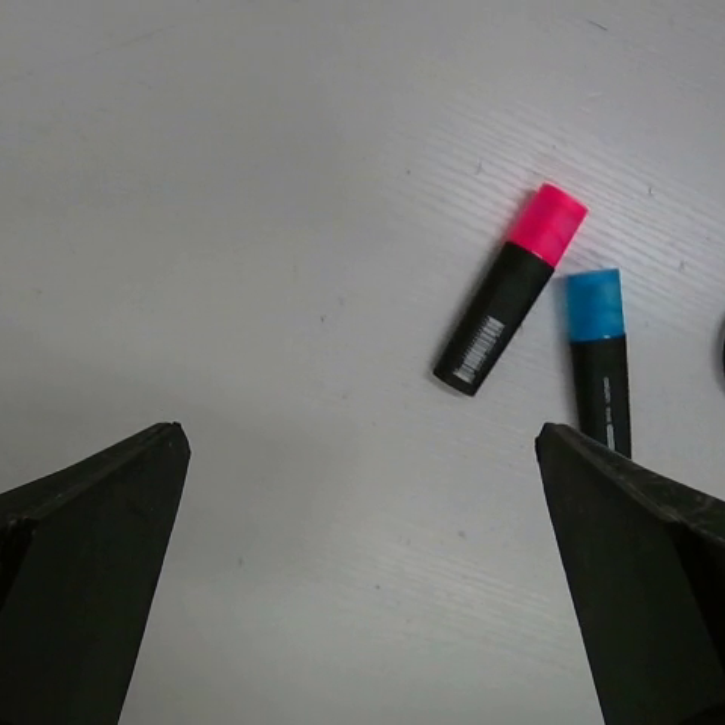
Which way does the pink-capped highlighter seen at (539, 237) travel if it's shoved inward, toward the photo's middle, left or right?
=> left
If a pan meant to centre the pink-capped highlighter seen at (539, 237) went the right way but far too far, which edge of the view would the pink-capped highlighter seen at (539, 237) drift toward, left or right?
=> left
